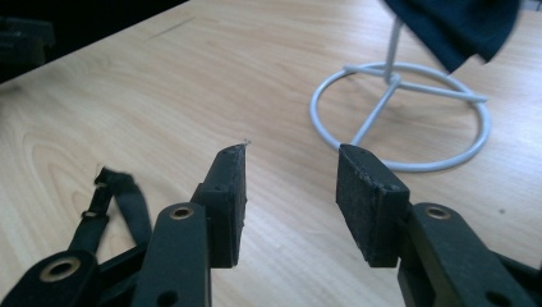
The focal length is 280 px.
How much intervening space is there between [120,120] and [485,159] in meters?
0.300

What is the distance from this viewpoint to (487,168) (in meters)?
0.183

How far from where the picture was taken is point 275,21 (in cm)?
38.3

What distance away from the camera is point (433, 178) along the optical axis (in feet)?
0.596

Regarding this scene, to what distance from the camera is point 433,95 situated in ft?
0.778

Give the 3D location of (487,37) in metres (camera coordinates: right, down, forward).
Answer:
(0.076, -0.041, 0.097)

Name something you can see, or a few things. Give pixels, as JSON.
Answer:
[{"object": "white wire stand", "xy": [402, 115]}]

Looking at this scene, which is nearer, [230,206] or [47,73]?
[230,206]

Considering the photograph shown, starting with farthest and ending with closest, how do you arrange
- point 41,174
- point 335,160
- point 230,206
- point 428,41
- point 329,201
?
point 41,174 → point 335,160 → point 329,201 → point 428,41 → point 230,206

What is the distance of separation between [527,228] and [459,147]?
63 millimetres

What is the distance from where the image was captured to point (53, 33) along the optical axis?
31.4cm

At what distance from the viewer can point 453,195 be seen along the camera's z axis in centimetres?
17.2

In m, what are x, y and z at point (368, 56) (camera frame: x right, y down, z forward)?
(0.104, -0.102, 0.293)

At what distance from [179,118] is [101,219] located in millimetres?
107

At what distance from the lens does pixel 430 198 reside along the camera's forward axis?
172 mm

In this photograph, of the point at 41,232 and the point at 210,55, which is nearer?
the point at 41,232

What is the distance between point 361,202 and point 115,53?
40.1 cm

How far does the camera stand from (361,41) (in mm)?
317
